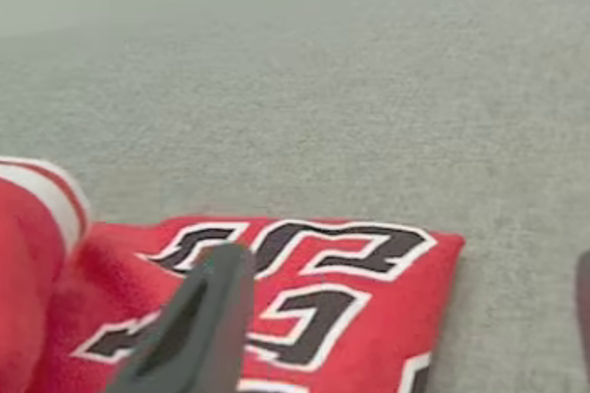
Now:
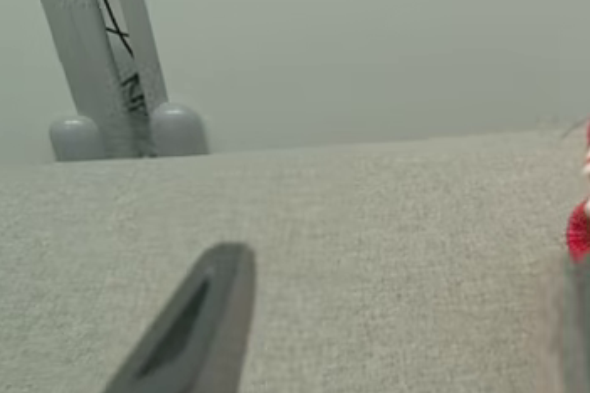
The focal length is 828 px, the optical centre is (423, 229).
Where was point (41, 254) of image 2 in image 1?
out of view
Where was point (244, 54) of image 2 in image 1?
out of view
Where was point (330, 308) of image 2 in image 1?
out of view
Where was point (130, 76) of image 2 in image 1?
out of view
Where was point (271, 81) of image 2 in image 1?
out of view
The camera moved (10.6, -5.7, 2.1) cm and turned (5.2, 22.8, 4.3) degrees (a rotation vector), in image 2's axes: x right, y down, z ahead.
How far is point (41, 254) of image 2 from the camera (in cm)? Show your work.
Same point in image 1: out of view, so can't triangulate
Estimated depth ≈ 28.9 cm
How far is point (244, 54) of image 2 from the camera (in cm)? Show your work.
Same point in image 1: out of view, so can't triangulate
Estimated depth ≈ 62.2 cm
